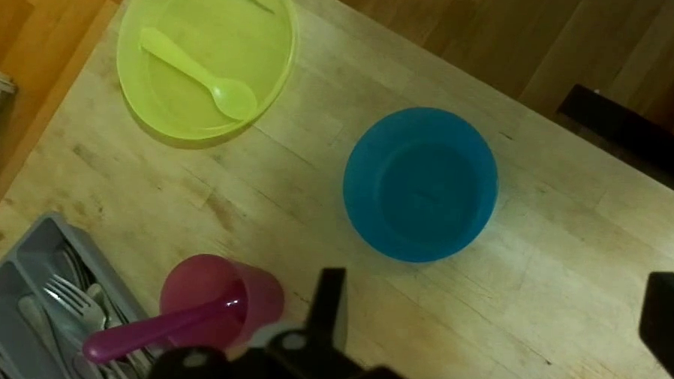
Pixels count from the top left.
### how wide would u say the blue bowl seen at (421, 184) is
It's about 0.120 metres across.

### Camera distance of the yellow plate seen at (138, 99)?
0.531 metres.

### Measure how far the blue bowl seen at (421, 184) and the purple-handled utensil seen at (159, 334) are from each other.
About 0.235 metres apart.

